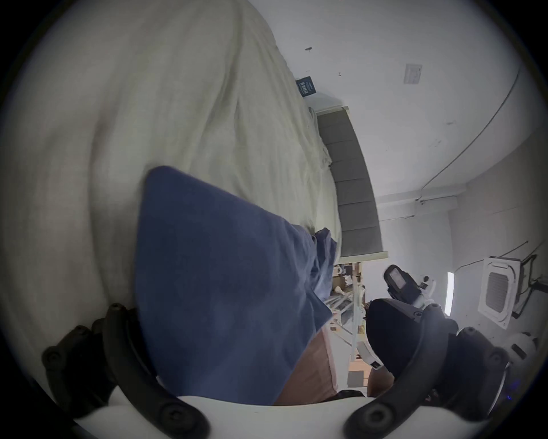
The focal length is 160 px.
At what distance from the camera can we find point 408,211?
2.918 m

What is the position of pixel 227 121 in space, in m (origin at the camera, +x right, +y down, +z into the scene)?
(-0.043, -0.090, 0.128)

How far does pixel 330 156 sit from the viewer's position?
3.438 feet

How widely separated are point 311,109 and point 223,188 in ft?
4.105

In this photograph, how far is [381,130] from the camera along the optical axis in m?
1.386

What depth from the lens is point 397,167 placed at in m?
2.233

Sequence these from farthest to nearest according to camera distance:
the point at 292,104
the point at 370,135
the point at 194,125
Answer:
the point at 370,135
the point at 292,104
the point at 194,125

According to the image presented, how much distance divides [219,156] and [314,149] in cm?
68.5

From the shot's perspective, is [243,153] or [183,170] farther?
[243,153]

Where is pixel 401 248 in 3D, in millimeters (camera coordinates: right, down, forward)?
(2939, 661, 2986)

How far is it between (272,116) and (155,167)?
0.242 metres

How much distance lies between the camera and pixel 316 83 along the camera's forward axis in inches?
34.88

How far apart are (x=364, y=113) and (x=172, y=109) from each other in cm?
169.7

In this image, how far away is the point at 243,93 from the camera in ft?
0.518

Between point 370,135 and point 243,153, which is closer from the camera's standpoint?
point 243,153

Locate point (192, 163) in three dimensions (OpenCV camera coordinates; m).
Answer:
(-0.052, -0.036, 0.091)

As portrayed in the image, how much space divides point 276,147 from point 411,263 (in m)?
4.289

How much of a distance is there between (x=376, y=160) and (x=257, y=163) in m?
2.583

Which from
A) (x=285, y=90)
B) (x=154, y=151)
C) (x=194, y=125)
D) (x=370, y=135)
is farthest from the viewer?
(x=370, y=135)

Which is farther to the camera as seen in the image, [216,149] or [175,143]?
[216,149]

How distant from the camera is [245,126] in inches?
6.29

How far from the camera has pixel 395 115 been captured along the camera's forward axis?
1110 mm

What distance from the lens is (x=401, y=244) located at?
300.1 cm
